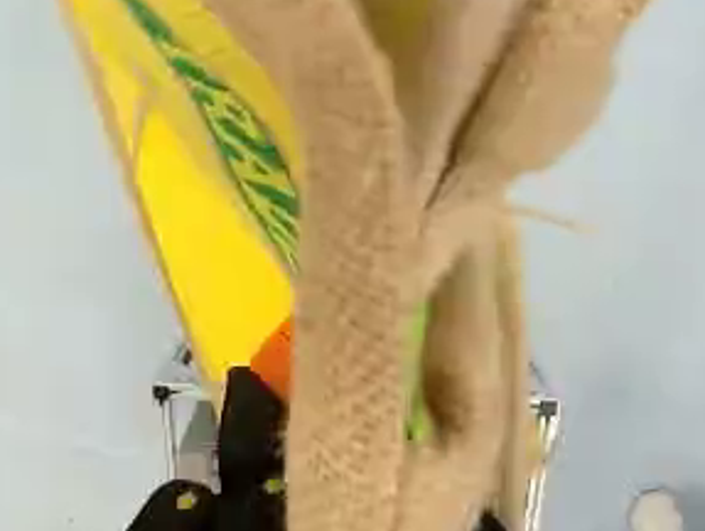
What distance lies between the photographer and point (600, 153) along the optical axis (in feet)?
4.148

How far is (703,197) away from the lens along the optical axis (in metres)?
1.296

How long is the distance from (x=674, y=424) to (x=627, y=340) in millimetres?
260

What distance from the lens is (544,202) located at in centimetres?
130.9

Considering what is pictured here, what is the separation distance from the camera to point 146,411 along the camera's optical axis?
148.5 cm

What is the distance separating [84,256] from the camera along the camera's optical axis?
134.2 cm

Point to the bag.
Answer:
(352,200)

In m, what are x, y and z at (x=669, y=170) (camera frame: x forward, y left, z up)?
(1.278, -0.663, 0.201)

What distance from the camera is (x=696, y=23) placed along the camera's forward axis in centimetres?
118.2

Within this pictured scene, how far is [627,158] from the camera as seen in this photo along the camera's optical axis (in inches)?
50.03

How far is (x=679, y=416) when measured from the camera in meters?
1.473

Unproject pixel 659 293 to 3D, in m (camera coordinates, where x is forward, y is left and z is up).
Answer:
(1.369, -0.684, -0.061)
